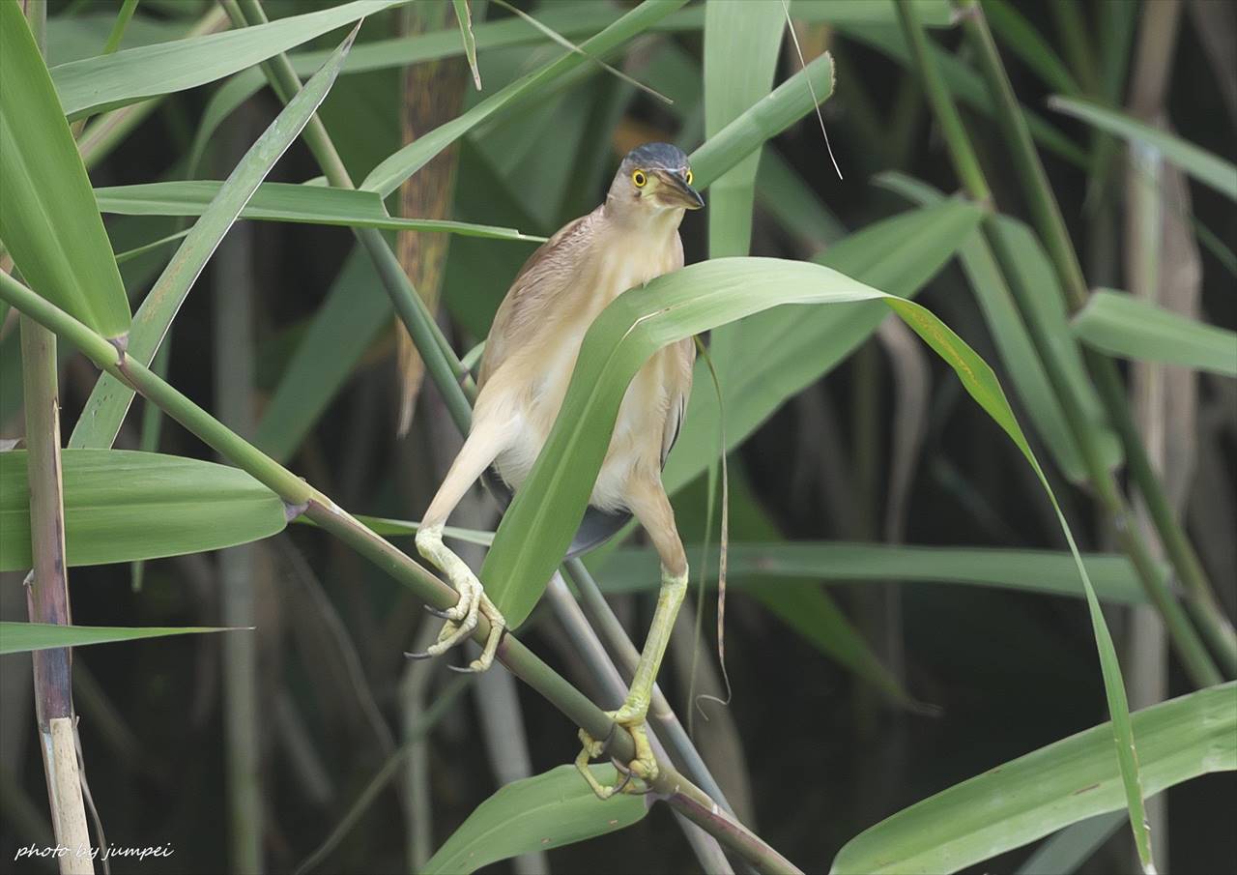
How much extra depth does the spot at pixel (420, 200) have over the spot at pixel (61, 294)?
Approx. 270 millimeters

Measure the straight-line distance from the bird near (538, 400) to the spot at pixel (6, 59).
Approx. 206 millimeters

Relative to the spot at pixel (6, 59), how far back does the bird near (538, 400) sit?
Approx. 142 millimeters

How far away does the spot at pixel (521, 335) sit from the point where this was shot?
Approx. 630 millimeters

